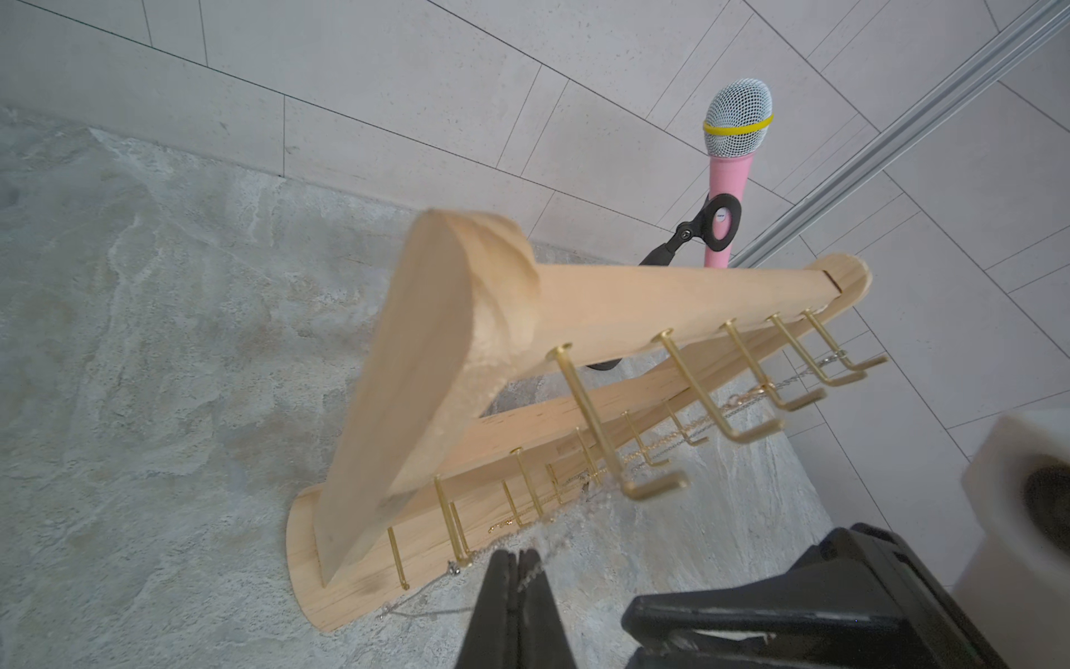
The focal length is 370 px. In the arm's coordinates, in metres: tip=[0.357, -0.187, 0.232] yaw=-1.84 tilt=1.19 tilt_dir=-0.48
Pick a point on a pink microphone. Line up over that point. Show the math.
Pink microphone: at (741, 107)
Spot straight below the gripper: (520, 562)
Error right in the image ≈ 0.164 m
Error up in the image ≈ 0.304 m
Image right, in the arm's axes = (cos(yaw), sin(yaw)) = (cos(-1.84), sin(-1.84)) = (-0.266, -0.964)
Image up, in the arm's axes = (-sin(yaw), cos(yaw)) = (0.964, -0.266)
Move = error right × image right + error up × image up = 0.164 × (-0.266, -0.964) + 0.304 × (0.964, -0.266) = (0.249, -0.239) m
Goal = tip + move = (0.357, -0.187) + (0.249, -0.239) = (0.606, -0.426) m
Length of the move = √(0.249² + (-0.239)²) = 0.345 m
Lined up before moving (within 0.02 m)? 0.345 ≥ 0.02, so no
